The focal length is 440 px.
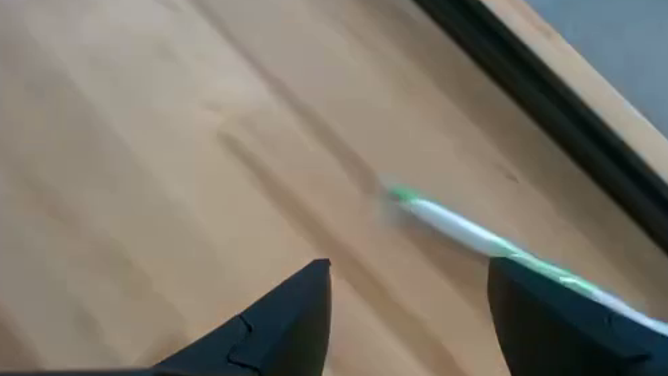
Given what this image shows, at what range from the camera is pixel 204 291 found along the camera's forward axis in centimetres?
26.9

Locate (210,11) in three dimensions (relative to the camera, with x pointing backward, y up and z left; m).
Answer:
(-0.281, 0.111, 0.076)

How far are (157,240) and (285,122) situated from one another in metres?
0.108

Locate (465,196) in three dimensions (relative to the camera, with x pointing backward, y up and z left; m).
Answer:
(-0.241, -0.005, -0.075)

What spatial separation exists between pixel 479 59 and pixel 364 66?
6.7 cm

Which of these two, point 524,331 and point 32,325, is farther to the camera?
point 32,325

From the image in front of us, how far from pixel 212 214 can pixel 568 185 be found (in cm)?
20.9

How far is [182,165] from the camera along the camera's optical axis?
278 millimetres

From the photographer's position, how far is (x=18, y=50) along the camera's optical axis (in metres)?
0.308

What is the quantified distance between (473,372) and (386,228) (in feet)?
0.311

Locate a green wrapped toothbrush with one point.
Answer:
[514,253]

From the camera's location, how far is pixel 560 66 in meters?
0.224

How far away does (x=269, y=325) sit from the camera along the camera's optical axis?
2.77 inches

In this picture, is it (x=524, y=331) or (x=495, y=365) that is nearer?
(x=524, y=331)

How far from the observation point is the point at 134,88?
11.34 inches

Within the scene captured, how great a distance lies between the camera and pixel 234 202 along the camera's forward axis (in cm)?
26.9

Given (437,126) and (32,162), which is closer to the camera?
(437,126)

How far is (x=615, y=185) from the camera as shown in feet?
0.726
